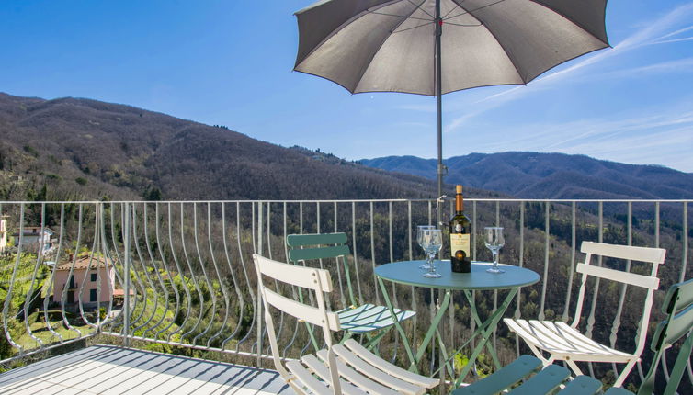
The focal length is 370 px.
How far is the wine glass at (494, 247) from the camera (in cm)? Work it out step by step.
Endpoints: (493, 226), (495, 273)
True span ≈ 26.5 cm
Apparent span = √((495 − 493)² + (273 − 226)²) = 47 px
Distance = focal length × true span ÷ apparent span = 370 × 26.5 ÷ 47 = 208.6 cm
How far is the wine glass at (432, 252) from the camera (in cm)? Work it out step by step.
Endpoints: (433, 228), (433, 278)
True span ≈ 27.5 cm
Apparent span = 278 − 228 = 50 px
Distance = focal length × true span ÷ apparent span = 370 × 27.5 ÷ 50 = 203.5 cm
